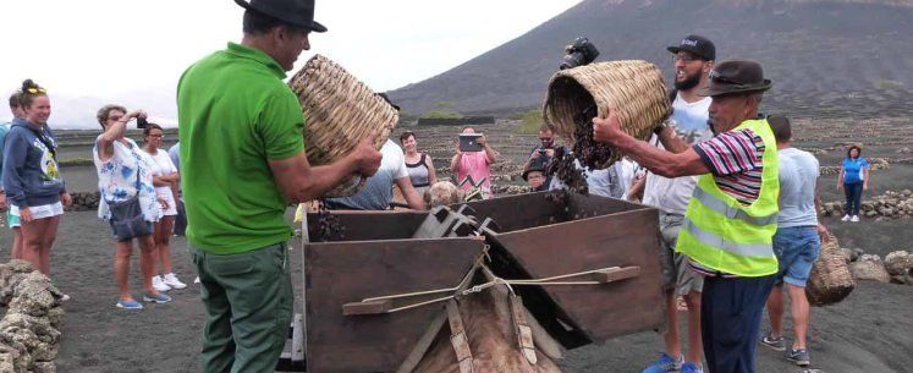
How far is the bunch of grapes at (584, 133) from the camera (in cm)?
340.5
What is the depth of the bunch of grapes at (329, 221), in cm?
339.8
